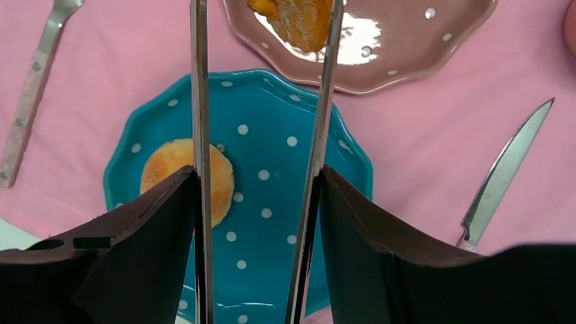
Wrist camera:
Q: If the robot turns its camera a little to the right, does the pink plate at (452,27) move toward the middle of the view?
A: yes
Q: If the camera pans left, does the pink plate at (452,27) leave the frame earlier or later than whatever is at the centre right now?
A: earlier
